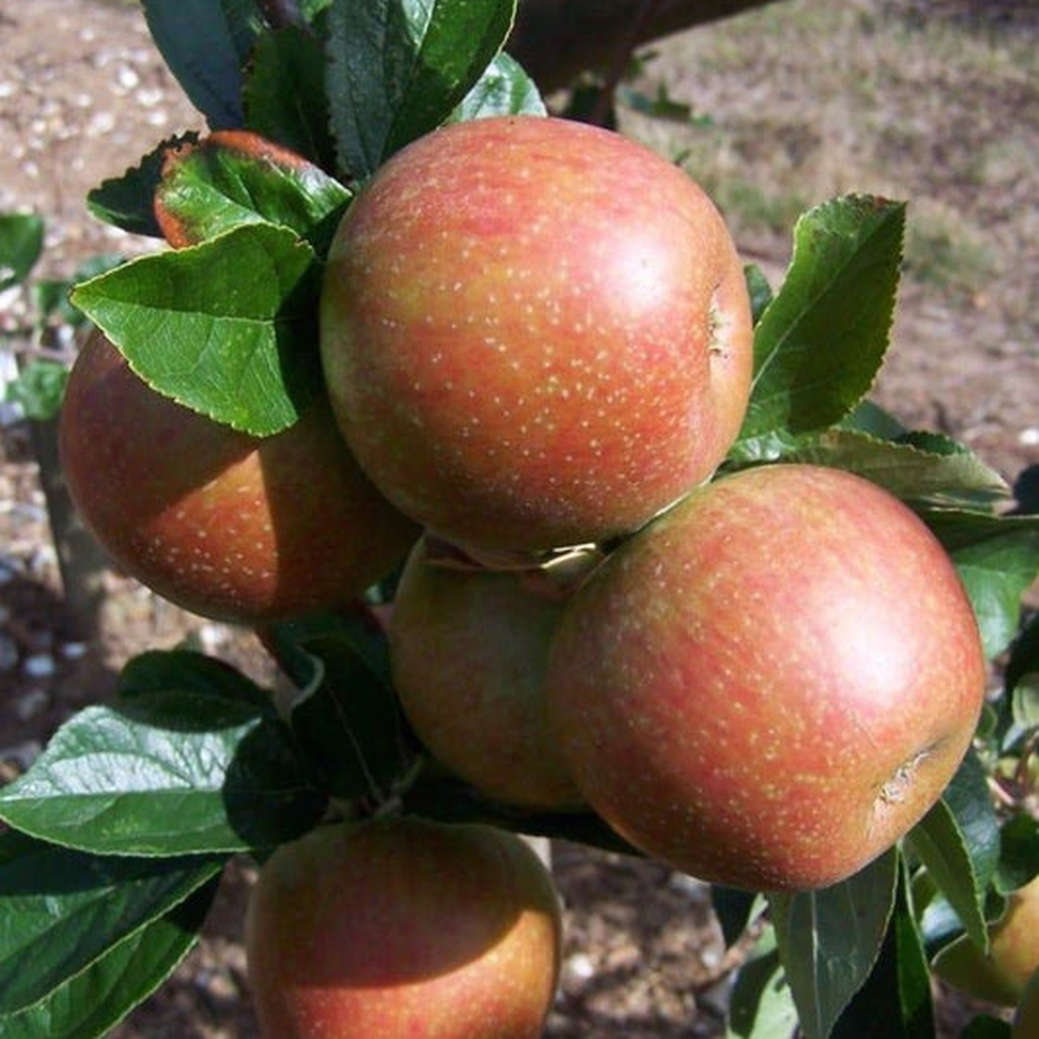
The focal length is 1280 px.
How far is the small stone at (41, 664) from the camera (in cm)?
93.7
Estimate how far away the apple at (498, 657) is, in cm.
25.1
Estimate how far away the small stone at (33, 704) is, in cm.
91.0
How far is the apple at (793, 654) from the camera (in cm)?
21.0
